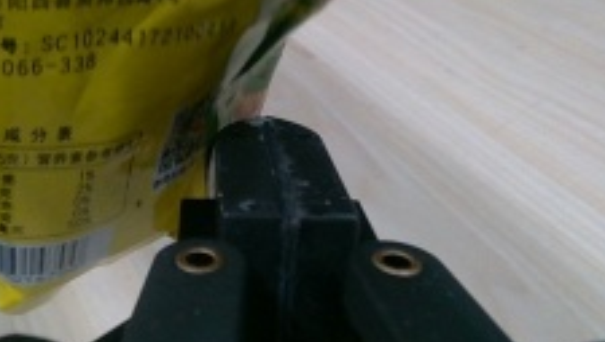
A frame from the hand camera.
(1) How far is the spot at pixel column 270, row 273 from me, looking through this camera? Use centimeters. Leave out the unit.
Solution: 8.0
(2) How far is the pouch at column 38, row 1 from me, looking through this camera? Use centimeters. Leave out the unit.
Solution: 7.3
(3) How far is the spot at pixel column 248, row 206 from me, looking through this camera? Use centimeters. Leave out the unit.
Solution: 8.0
(4) How far is the spot at pixel column 211, row 1 from me, looking through this camera? Use centimeters. Leave out the unit.
Solution: 8.6
(5) How far is the spot at pixel column 525, row 25 from me, looking through this camera? Use centimeters. Leave out the unit.
Solution: 38.7
(6) How far is the spot at pixel column 116, row 160 from me, looking through this camera? Use centimeters. Leave out the unit.
Solution: 10.4
(7) depth of the spot at pixel column 211, row 216
Use centimeters. Leave out the unit.
Solution: 9.0
(8) What's the range from the camera to the spot at pixel column 28, row 176? Use centimeters. Leave out the unit.
Solution: 9.6
